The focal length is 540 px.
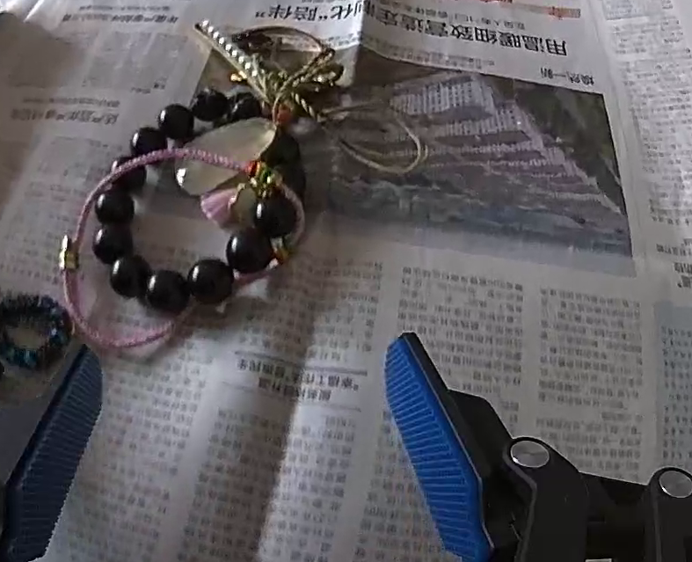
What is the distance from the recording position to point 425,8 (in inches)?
9.56

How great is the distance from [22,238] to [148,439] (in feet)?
0.305

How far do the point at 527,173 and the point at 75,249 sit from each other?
170 mm

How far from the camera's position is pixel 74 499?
141 mm

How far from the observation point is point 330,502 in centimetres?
14.4

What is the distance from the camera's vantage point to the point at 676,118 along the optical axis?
206mm

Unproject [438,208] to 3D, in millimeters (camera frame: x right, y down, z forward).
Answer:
(33, -25, 190)

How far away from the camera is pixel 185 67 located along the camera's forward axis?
0.218 m

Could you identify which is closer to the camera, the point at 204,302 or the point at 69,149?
the point at 204,302

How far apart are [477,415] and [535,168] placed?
0.134 metres

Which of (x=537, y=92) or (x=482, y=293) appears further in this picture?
(x=537, y=92)

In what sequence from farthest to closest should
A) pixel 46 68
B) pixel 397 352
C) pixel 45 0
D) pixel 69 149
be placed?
pixel 45 0 > pixel 46 68 > pixel 69 149 > pixel 397 352

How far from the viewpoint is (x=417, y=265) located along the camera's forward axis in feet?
0.587

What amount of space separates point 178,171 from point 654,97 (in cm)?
21.4

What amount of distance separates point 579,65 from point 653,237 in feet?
0.304

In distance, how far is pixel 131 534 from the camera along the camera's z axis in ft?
0.450

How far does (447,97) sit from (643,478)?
165mm

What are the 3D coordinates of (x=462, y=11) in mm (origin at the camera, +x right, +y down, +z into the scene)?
(63, -131, 243)

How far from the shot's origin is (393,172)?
196mm

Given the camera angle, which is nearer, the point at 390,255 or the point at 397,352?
the point at 397,352

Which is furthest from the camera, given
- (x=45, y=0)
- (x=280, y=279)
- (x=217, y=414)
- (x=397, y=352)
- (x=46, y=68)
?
(x=45, y=0)

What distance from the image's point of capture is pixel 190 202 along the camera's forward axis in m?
0.187

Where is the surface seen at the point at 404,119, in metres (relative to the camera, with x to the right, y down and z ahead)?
(0.025, -0.063, 0.209)
